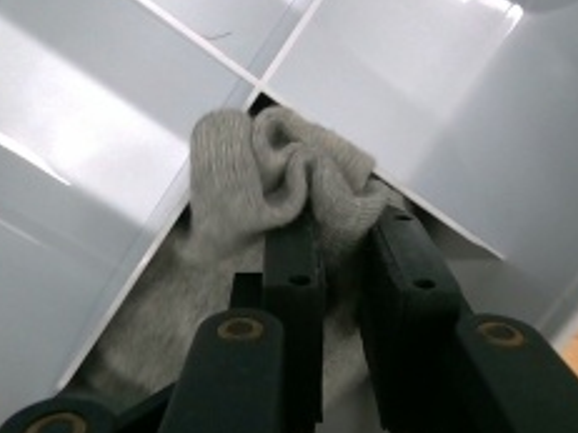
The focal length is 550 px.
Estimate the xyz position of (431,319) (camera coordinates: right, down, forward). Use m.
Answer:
(0.019, 0.014, 0.072)

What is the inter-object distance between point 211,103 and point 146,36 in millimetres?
24

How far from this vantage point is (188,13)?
0.465 ft

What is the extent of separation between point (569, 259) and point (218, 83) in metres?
0.096

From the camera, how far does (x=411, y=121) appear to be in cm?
15.6

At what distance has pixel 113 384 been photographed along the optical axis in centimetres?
12.0

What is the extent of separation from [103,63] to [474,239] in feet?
0.334

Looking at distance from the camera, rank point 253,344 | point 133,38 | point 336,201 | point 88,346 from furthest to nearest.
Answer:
point 133,38
point 88,346
point 336,201
point 253,344

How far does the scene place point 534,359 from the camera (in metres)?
0.062

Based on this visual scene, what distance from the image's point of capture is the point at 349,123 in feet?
0.507

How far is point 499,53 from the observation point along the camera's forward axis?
0.153m

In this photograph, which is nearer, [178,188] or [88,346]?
[88,346]

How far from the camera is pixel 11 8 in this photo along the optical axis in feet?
0.448

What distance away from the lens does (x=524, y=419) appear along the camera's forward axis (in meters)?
0.053

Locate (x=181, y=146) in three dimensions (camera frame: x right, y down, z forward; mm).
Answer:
(-30, -19, 151)

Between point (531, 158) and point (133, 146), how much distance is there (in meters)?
0.101

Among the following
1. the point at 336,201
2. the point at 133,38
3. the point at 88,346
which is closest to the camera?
the point at 336,201

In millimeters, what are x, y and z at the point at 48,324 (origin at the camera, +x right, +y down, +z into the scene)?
(-57, 26, 130)

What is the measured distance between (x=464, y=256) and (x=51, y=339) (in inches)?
3.78

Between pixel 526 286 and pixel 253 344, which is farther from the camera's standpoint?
pixel 526 286

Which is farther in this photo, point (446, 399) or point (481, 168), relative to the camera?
point (481, 168)

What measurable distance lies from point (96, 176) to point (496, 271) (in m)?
0.106

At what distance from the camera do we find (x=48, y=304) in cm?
13.6
